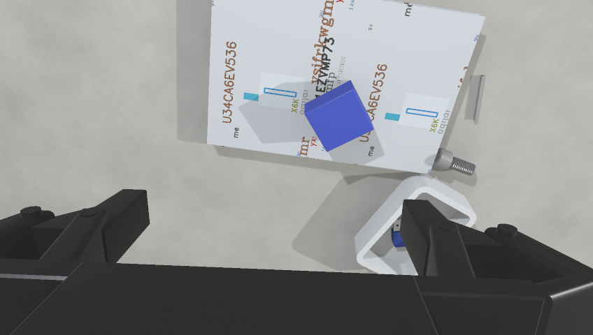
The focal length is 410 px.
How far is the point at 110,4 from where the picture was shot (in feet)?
0.90

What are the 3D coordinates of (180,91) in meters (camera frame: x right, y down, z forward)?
(-0.086, -0.057, 0.303)

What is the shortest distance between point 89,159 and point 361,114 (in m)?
0.22

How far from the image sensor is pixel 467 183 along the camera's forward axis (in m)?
0.34

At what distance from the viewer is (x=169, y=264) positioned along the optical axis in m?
0.39

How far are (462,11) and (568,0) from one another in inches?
2.69

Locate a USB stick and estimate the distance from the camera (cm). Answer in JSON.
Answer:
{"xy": [396, 234], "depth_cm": 35.2}

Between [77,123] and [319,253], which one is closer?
[77,123]

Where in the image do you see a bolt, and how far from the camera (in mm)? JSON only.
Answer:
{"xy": [452, 162], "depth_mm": 315}

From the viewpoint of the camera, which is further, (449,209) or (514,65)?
(449,209)

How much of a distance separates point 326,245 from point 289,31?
19.6 centimetres

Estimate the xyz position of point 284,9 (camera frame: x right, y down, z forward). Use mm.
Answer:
(-8, -102, 262)

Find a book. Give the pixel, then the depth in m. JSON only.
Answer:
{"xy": [327, 53], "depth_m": 0.276}

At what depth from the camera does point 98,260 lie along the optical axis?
0.10m

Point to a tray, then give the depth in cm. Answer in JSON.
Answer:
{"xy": [391, 209], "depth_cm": 33.1}

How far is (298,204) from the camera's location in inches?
13.83

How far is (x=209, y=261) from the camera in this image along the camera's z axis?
1.269 ft

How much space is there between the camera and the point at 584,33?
0.28 metres

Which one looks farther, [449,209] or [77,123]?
[449,209]

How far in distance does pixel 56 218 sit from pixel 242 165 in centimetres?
22.8

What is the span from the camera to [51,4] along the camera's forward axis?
27.4cm

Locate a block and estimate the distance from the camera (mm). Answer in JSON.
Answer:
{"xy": [338, 116], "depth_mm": 276}
